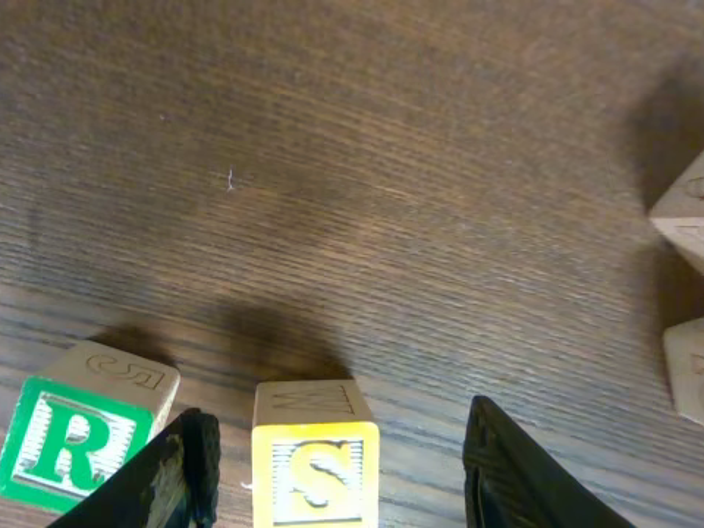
Query: How far does the camera sit from pixel <518, 109> (cm)? Reply in plain English.
Result: It's roughly 14.6 centimeters from the lens.
Query: What's the distance to pixel <407, 316> from the camera position (cm)? Reply in plain English.
Result: 14.7 centimeters.
Query: Say the depth of pixel <280, 458>. Give it in cm. Reply in plain English.
Result: That's 11.3 centimeters.
Query: Give the depth of pixel <635, 392> relative to the camera. Give it in cm. Reply in plain English.
Result: Close to 16.1 centimeters.
Query: From this vantage point, how far off is pixel <449, 203> (cm)? Reply in plain English.
Result: Somewhere near 14.5 centimeters.
